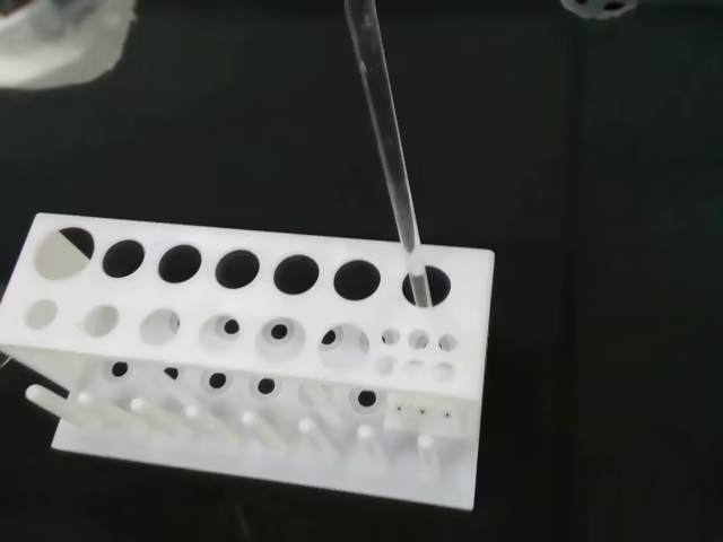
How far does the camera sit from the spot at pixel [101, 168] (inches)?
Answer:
18.7 in
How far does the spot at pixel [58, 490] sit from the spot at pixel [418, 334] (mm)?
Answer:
226 mm
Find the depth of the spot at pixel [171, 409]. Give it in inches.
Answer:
15.0 in
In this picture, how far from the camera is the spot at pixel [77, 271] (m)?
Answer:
0.386 m
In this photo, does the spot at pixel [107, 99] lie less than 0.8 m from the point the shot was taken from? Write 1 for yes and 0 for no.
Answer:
1
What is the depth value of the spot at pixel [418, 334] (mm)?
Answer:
305 mm
